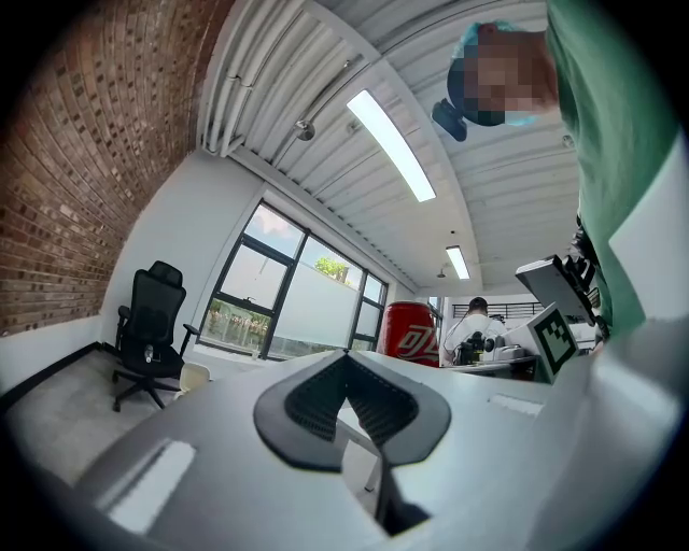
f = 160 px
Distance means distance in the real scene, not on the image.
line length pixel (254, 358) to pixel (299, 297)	112.0 cm
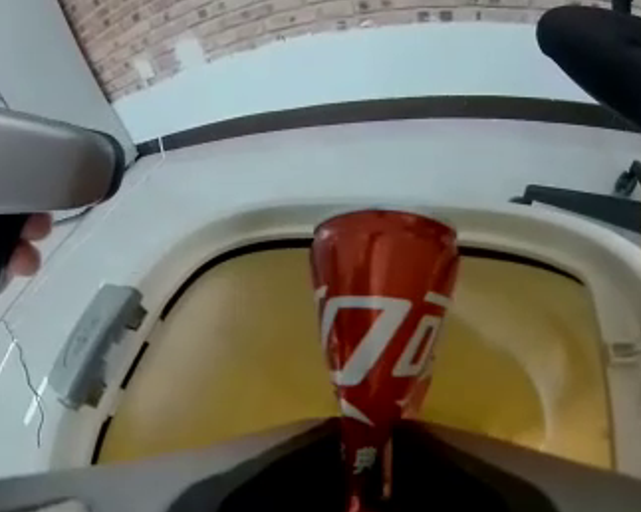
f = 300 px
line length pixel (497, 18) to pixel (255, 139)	104.8 cm
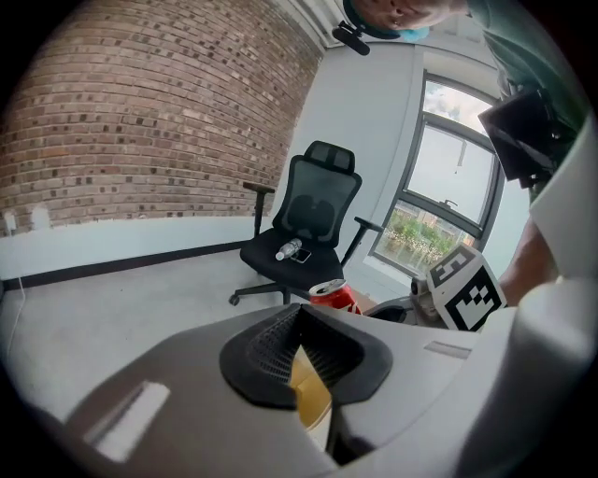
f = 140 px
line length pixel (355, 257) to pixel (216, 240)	122.7 cm
